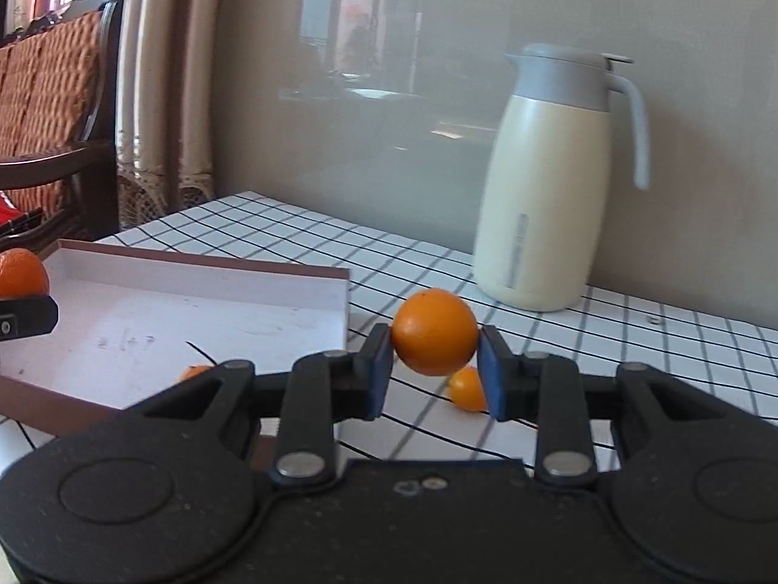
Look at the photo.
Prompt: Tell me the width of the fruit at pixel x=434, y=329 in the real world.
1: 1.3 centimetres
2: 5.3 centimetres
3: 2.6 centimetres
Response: 3

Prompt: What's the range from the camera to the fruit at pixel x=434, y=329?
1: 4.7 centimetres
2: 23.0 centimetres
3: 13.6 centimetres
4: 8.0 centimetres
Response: 3

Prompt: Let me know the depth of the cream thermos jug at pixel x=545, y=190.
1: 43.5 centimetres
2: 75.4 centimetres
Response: 1

